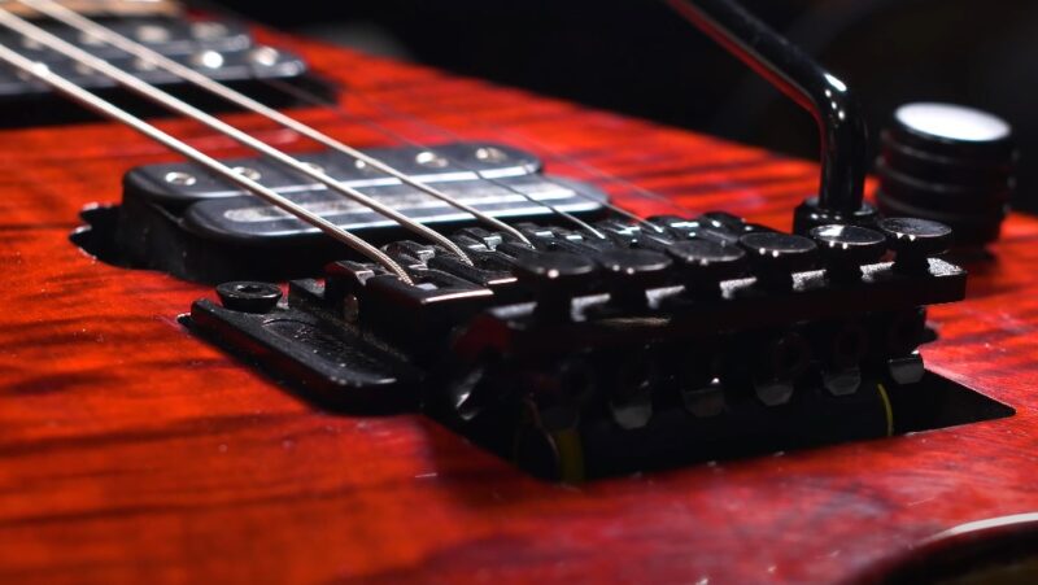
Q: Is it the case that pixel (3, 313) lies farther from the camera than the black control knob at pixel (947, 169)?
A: no
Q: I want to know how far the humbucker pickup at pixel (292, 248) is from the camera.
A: The z-distance from the camera to the humbucker pickup at pixel (292, 248) is 301mm.
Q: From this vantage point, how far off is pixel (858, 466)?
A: The distance from the camera to pixel (858, 466) is 257mm.
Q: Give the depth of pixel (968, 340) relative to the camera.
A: From the viewpoint of this photo, pixel (968, 340) is 298mm away.
